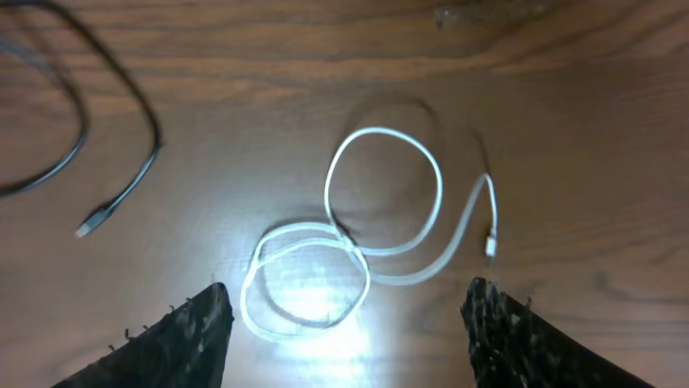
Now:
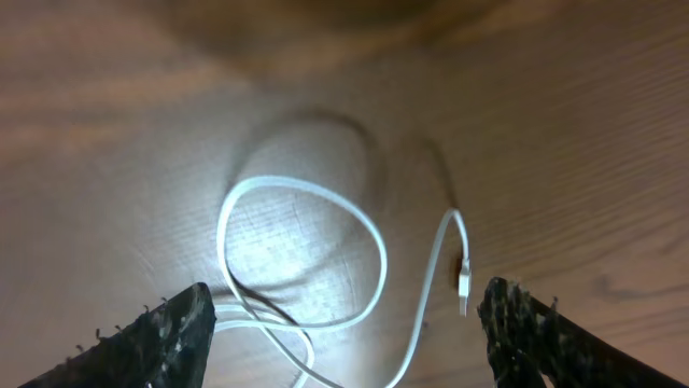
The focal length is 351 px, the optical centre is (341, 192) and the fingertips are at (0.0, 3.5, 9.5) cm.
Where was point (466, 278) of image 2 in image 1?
[493, 242]
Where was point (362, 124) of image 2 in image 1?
[435, 113]
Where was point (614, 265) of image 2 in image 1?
[612, 265]
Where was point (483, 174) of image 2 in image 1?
[512, 163]
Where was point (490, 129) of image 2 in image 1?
[520, 133]
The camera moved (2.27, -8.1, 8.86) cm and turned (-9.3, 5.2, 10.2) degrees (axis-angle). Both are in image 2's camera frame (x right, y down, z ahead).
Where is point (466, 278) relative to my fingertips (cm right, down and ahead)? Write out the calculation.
Match in image 1: (493, 242)
Lens distortion: small
With the camera's turn undone = (493, 242) rotated by (9.3, -5.2, -10.2) degrees = (457, 160)
Parallax in y = 160 - 278 = -118 px
Pixels from centre = 160 - 192 = -32 px
Depth = (focal length · move down - pixels from centre · move ahead) / parallax = (351 · (-8.1) - (-32) · 8.86) / (-118) = (-2843.1 - (-283.52)) / (-118) = -2559.58 / (-118) = 21.7 cm
Right of the camera = (x - centre x) · depth / focal length = (466 - 341) · 21.7 / 351 = 7.7 cm
Down from the camera = (y - centre y) · depth / focal length = (278 - 192) · 21.7 / 351 = 5.3 cm
From the fingertips = (right, down, depth) - fingertips = (7.7, 5.3, 21.7) - (0.0, 3.5, 9.5) = (7.7, 1.8, 12.2) cm
Would closing now pinch that exact spot? no
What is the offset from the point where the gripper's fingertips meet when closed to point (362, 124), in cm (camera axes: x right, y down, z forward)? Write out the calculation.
Match in image 1: (435, 113)
Lens distortion: small
With the camera's turn undone = (435, 113) rotated by (9.3, -5.2, -10.2) degrees = (385, 39)
Parallax in y = 39 - 124 = -85 px
Pixels from centre = 39 - 192 = -153 px
Depth = (focal length · move down - pixels from centre · move ahead) / parallax = (351 · (-8.1) - (-153) · 8.86) / (-85) = (-2843.1 - (-1355.58)) / (-85) = -1487.52 / (-85) = 17.5 cm
Right of the camera = (x - centre x) · depth / focal length = (362 - 341) · 17.5 / 351 = 1.0 cm
Down from the camera = (y - centre y) · depth / focal length = (124 - 192) · 17.5 / 351 = -3.4 cm
From the fingertips = (right, down, depth) - fingertips = (1.0, -3.4, 17.5) - (0.0, 3.5, 9.5) = (1.0, -6.9, 8.0) cm
Would closing now pinch that exact spot? no
